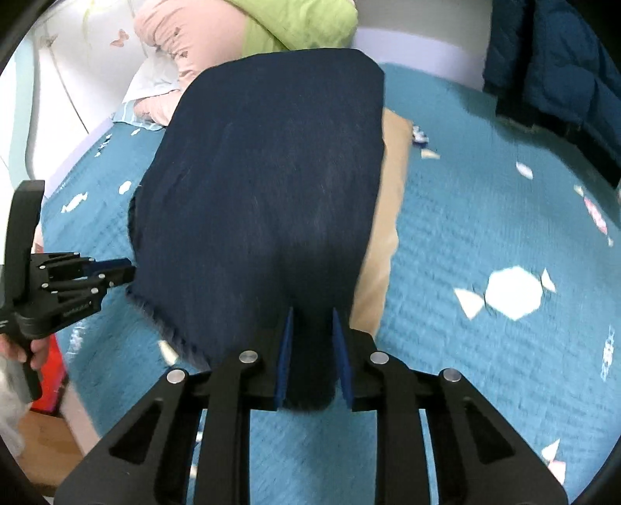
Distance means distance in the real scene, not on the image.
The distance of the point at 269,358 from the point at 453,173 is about thirty-nine centimetres.
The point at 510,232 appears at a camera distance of twenty-six centimetres.
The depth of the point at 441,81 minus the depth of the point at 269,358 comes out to forty-eight centimetres.
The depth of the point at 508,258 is twenty-four centimetres.
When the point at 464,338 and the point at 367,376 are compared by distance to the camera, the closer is the point at 367,376.
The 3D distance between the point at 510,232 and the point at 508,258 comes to five centimetres.
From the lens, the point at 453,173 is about thirty-three centimetres away.
